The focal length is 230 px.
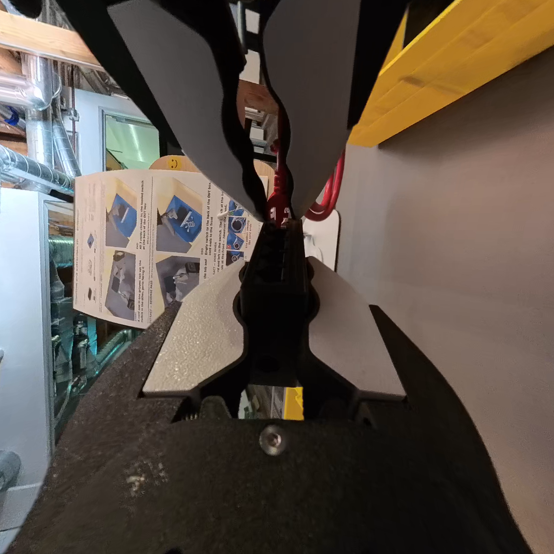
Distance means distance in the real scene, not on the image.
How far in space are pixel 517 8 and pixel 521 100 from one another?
2.89 inches

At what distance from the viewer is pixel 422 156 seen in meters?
0.274

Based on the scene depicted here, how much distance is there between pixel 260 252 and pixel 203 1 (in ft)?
0.256

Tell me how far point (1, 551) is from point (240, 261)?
155.58 inches

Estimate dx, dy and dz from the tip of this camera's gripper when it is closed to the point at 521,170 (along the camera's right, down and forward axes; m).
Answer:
(0.198, -0.077, 0.044)

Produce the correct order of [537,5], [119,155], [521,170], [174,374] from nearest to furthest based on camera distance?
[174,374] → [537,5] → [521,170] → [119,155]

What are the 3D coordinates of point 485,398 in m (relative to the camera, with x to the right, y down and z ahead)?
(0.183, 0.106, 0.203)

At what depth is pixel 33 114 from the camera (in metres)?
2.487

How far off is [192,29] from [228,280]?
82mm

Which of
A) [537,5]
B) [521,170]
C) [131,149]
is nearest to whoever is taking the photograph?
[537,5]

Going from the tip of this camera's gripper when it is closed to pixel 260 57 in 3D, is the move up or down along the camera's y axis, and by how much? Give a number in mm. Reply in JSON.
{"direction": "up", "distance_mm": 56}

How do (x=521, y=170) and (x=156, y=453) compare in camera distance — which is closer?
(x=156, y=453)

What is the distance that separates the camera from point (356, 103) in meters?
0.077

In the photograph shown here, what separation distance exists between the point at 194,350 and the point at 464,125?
31.5 centimetres

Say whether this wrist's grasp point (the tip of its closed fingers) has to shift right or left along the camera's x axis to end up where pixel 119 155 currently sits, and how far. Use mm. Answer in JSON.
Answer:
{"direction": "left", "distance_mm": 3267}

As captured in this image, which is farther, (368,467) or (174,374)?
(174,374)

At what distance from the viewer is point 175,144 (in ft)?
0.304

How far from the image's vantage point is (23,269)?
2157 millimetres

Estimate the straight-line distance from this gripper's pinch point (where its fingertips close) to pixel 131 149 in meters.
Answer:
5.221

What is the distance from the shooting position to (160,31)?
0.065 meters

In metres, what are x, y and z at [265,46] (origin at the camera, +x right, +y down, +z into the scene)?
(-0.003, -0.065, 0.066)

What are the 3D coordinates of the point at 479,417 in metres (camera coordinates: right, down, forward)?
(0.180, 0.125, 0.207)

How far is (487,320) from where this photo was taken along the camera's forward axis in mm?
205

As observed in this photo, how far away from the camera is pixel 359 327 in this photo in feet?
0.272

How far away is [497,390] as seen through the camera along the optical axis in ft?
0.644

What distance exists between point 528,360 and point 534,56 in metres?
0.237

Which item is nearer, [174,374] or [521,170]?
[174,374]
